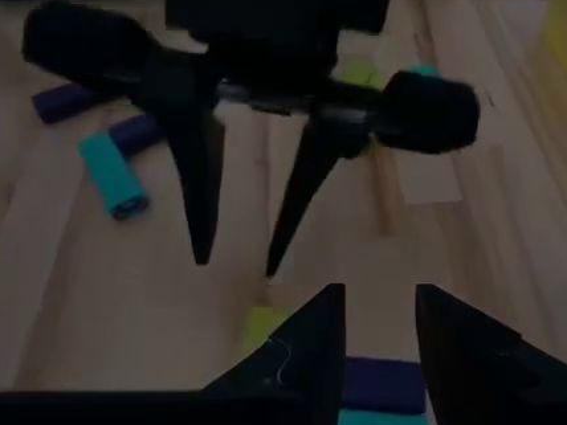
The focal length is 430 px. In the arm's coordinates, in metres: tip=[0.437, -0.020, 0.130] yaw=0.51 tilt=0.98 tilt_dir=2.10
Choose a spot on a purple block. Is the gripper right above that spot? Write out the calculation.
Purple block: pixel (384, 383)
Where the gripper would land: (368, 415)
Offset right in the image: about 0.009 m
Offset up in the image: about 0.014 m
Image right, in the arm's axes = (cos(yaw), sin(yaw)) = (cos(0.51), sin(0.51)) = (0.873, 0.488)
Image up, in the arm's axes = (-sin(yaw), cos(yaw)) = (-0.488, 0.873)
Move = offset right * image right + offset up * image up = 0.009 * (0.873, 0.488) + 0.014 * (-0.488, 0.873) = (0.001, 0.017) m
Goal = tip + move = (0.437, -0.020) + (0.001, 0.017) = (0.438, -0.003) m
Length of the move = sqrt(0.001^2 + 0.017^2) = 0.017 m
Lined up (within 0.02 m)? 0.017 < 0.02, so yes
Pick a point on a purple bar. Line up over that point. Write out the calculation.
Purple bar: pixel (64, 101)
Where the gripper would land: (368, 415)
Offset right in the image: about -0.235 m
Offset up in the image: about 0.233 m
Image right, in the arm's axes = (cos(yaw), sin(yaw)) = (cos(0.51), sin(0.51)) = (0.873, 0.488)
Image up, in the arm's axes = (-sin(yaw), cos(yaw)) = (-0.488, 0.873)
Move = offset right * image right + offset up * image up = -0.235 * (0.873, 0.488) + 0.233 * (-0.488, 0.873) = (-0.319, 0.089) m
Goal = tip + move = (0.437, -0.020) + (-0.319, 0.089) = (0.118, 0.069) m
Length of the move = sqrt((-0.319)^2 + 0.089^2) = 0.331 m
Lined up to begin with (within 0.02 m)? 0.331 >= 0.02, so no
